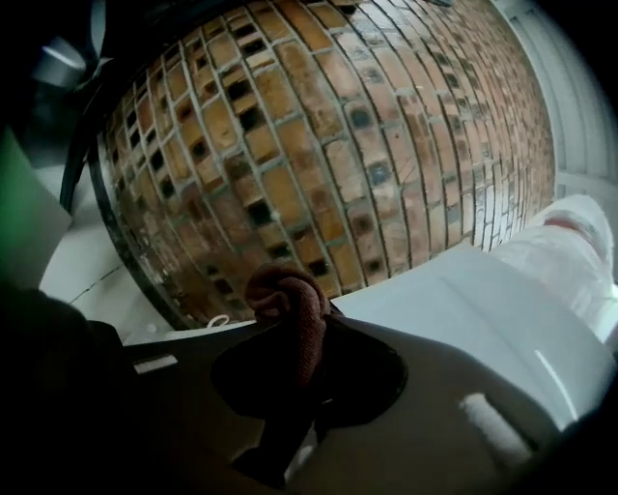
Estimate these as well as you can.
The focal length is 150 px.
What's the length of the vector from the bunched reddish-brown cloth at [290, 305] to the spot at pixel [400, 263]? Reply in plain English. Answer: approx 30.7 centimeters
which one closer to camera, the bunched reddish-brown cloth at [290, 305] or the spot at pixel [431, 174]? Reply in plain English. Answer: Going with the bunched reddish-brown cloth at [290, 305].
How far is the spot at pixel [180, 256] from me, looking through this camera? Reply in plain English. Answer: Roughly 29.5 centimeters.
